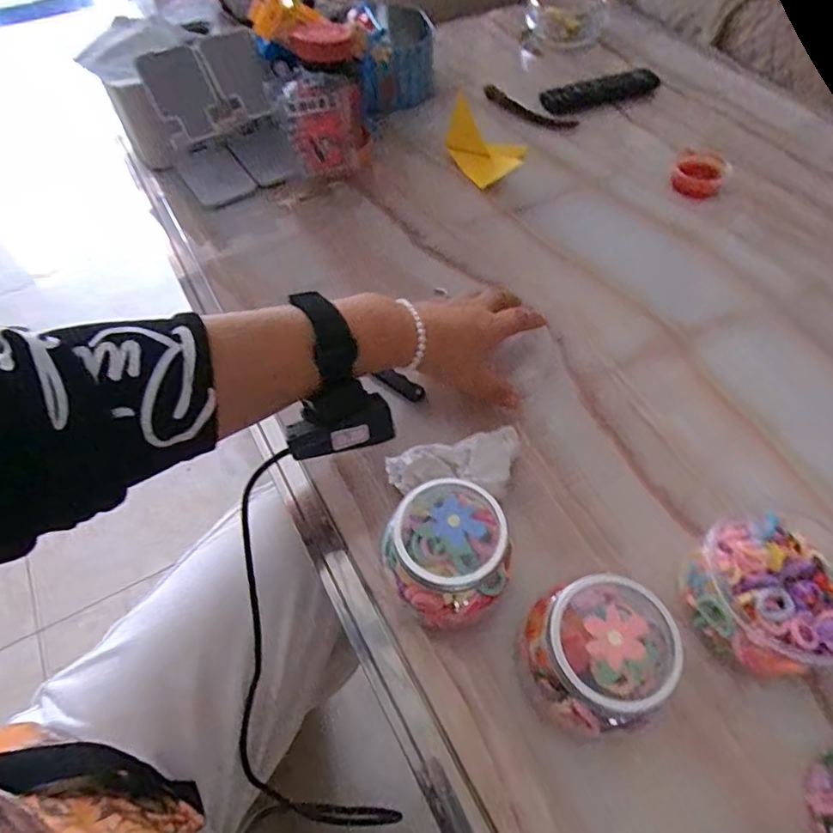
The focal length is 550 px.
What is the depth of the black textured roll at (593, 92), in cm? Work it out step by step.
Edges: (541, 105), (659, 78)
True span ~ 16.6 cm
Span in pixels = sqrt((659 - 541)**2 + (105 - 78)**2) = 121 px
Depth = focal length * true span / span in pixels = 550 * 16.6 / 121 = 75.5 cm
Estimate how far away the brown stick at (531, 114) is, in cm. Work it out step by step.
Edges: (483, 90), (574, 129)
True span ~ 12.9 cm
Span in pixels = sqrt((574 - 483)**2 + (129 - 90)**2) = 99 px
Depth = focal length * true span / span in pixels = 550 * 12.9 / 99 = 71.7 cm
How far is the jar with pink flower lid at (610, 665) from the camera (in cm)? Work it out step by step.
Edges: (518, 654), (685, 654)
True span ~ 9.5 cm
Span in pixels = 685 - 518 = 167 px
Depth = focal length * true span / span in pixels = 550 * 9.5 / 167 = 31.3 cm
